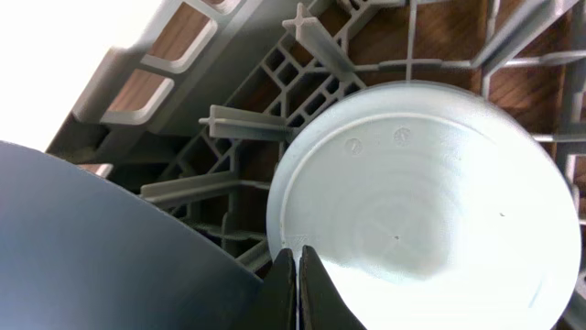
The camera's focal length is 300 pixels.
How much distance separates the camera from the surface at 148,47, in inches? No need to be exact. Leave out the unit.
5

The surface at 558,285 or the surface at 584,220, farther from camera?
surface at 584,220

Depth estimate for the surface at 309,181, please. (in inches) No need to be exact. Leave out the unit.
4

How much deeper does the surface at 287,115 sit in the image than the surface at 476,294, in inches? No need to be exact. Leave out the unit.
4

